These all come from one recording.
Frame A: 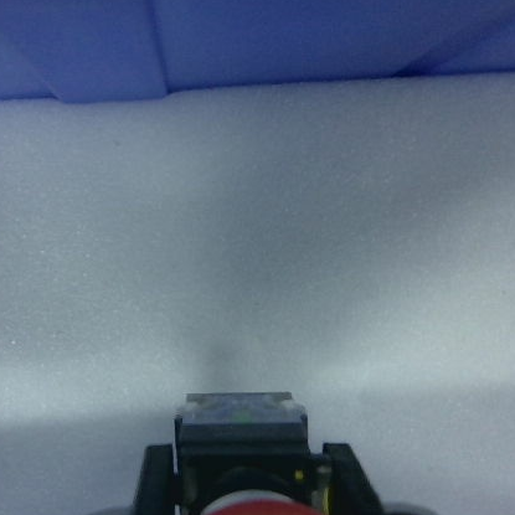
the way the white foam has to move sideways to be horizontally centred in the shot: right.
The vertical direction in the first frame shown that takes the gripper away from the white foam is down.
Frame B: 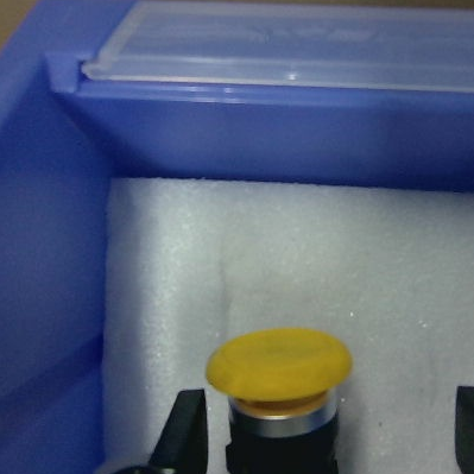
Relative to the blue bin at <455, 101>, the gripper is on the left.
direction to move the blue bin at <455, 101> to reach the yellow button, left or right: left
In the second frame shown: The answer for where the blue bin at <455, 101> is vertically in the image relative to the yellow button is up.
